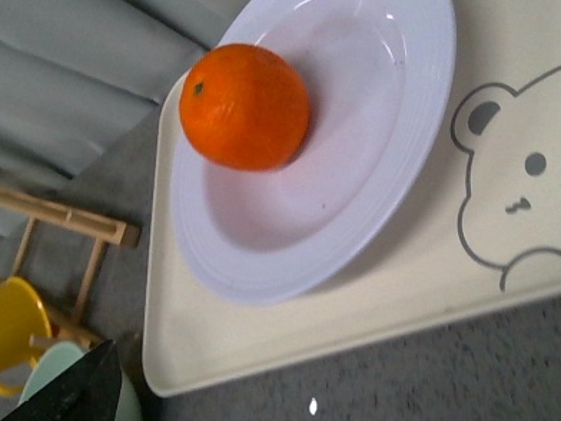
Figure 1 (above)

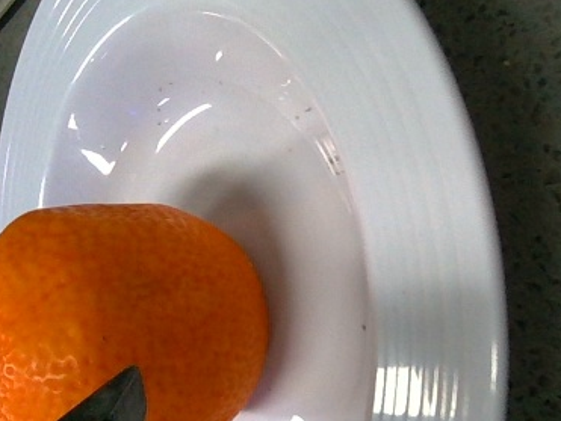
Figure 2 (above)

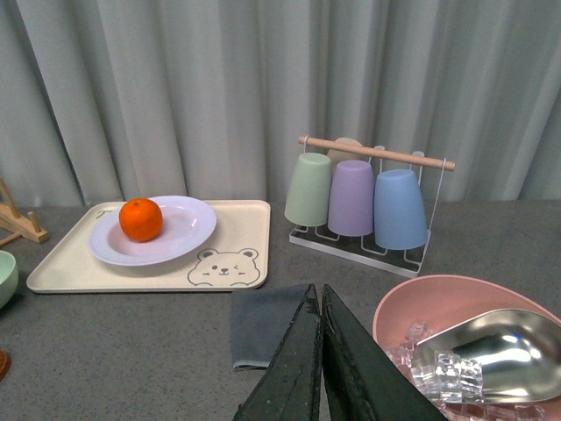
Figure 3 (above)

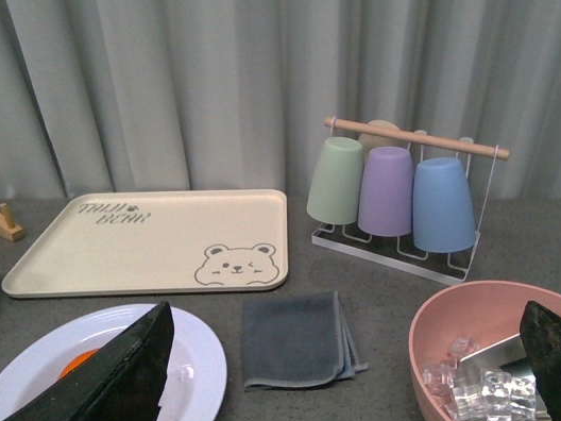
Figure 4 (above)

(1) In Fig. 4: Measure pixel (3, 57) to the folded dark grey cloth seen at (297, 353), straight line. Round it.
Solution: 0.64 m
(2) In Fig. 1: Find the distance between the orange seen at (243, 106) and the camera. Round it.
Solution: 0.32 m
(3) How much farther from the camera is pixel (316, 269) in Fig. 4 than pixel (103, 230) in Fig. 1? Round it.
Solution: 0.11 m
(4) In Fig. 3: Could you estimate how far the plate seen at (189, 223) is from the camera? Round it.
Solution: 0.70 m
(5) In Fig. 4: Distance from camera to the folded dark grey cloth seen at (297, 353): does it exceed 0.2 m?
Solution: yes
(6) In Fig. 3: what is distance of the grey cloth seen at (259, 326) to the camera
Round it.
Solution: 0.47 m
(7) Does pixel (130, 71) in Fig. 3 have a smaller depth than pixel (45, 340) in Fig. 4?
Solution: no
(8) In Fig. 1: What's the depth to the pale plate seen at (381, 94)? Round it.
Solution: 0.32 m
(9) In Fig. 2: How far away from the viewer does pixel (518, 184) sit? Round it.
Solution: 0.11 m
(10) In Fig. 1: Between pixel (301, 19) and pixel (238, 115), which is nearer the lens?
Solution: pixel (238, 115)
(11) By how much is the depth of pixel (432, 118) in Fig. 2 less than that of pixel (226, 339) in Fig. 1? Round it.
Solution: 0.26 m
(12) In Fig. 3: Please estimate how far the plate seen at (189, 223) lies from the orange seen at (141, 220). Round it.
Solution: 0.11 m
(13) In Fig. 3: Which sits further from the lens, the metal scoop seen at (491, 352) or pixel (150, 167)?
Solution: pixel (150, 167)
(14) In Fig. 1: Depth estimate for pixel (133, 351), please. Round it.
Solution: 0.44 m
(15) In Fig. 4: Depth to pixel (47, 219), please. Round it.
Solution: 0.75 m
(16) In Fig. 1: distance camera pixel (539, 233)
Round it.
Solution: 0.23 m
